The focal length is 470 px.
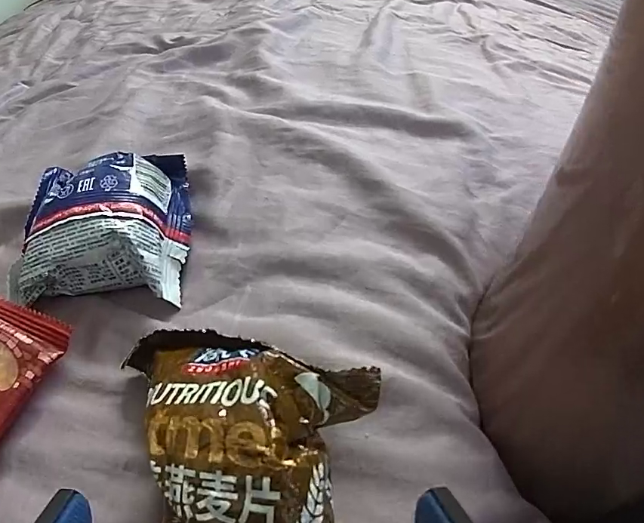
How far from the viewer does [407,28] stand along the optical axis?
409 millimetres

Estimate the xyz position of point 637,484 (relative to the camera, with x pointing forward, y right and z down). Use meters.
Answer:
(0.102, 0.097, 0.057)

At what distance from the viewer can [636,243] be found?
0.092 metres

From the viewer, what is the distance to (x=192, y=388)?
11.5 cm

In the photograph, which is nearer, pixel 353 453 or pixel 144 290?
pixel 353 453

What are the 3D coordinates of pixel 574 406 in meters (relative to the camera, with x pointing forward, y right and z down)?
(0.118, 0.076, 0.038)

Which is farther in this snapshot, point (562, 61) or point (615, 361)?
point (562, 61)

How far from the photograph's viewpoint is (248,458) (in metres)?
0.097

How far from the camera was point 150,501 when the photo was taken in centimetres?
12.1

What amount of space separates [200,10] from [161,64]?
176 mm

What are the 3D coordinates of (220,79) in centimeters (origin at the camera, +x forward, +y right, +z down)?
(30.1, -6.4, -12.9)

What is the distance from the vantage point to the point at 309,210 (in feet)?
0.656

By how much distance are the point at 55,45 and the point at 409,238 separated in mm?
470

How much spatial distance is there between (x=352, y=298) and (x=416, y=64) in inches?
9.62

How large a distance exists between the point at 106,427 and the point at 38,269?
0.237 ft

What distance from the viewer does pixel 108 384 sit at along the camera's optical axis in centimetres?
14.7

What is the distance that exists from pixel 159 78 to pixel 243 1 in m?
0.224

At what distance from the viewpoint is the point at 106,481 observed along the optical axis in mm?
123

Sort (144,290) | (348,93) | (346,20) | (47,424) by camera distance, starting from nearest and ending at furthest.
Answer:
(47,424), (144,290), (348,93), (346,20)

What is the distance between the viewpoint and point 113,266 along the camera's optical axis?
166 millimetres

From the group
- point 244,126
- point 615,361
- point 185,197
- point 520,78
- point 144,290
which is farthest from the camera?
point 520,78

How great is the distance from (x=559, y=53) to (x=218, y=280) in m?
0.490

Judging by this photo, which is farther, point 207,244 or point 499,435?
point 207,244
